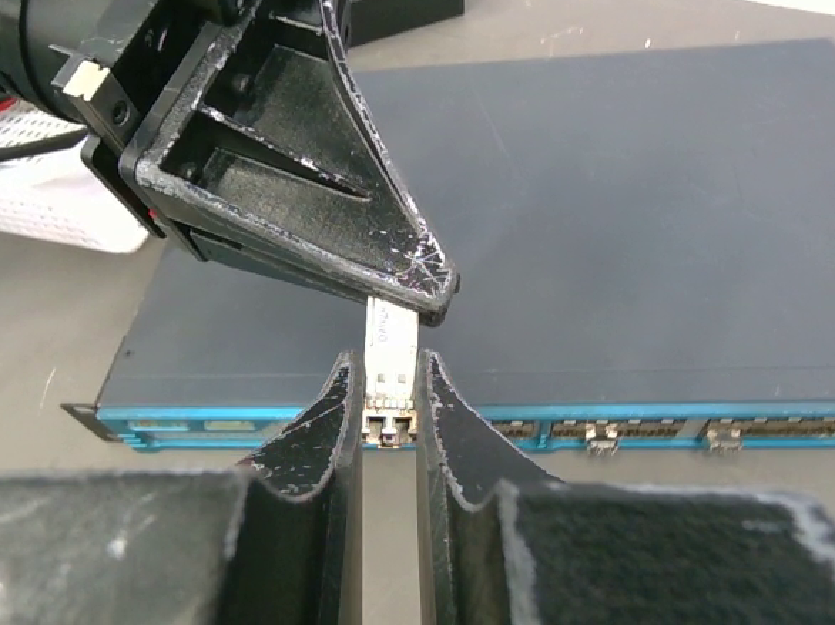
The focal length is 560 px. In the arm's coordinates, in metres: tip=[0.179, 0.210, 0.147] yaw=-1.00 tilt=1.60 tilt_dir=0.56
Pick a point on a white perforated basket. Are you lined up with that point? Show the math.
White perforated basket: at (44, 197)
Spot straight below the gripper: (396, 363)
Gap right in the picture ≈ -0.226 m
Gap up in the picture ≈ 0.184 m
Picture right, in the arm's axes = (cos(yaw), sin(yaw)) = (cos(-1.00), sin(-1.00)) = (0.540, -0.841)
Picture up, in the arm's axes = (-sin(yaw), cos(yaw)) = (0.841, 0.540)
Move = gap right × picture right + gap up × picture up = -0.226 × (0.540, -0.841) + 0.184 × (0.841, 0.540) = (0.033, 0.289) m
Target = tip + move = (0.179, 0.210) + (0.033, 0.289) = (0.212, 0.499) m
Distance to move = √(0.033² + 0.289²) = 0.291 m
Lined up (within 0.02 m)? 0.291 ≥ 0.02, so no
